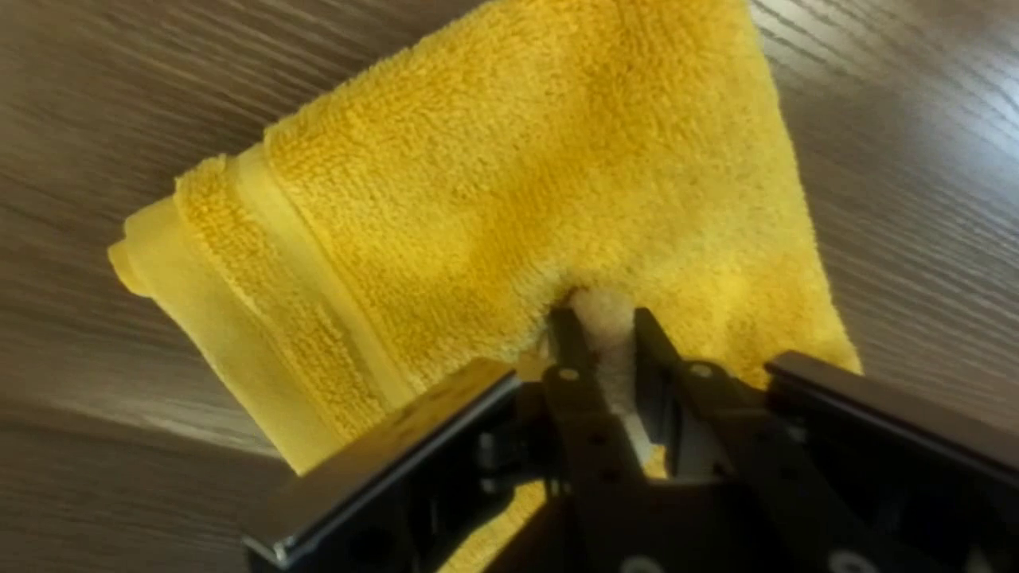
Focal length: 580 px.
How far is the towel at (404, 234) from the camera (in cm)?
16.0
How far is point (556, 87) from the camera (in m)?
0.157
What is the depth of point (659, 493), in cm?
8.5
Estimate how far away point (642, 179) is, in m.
0.166
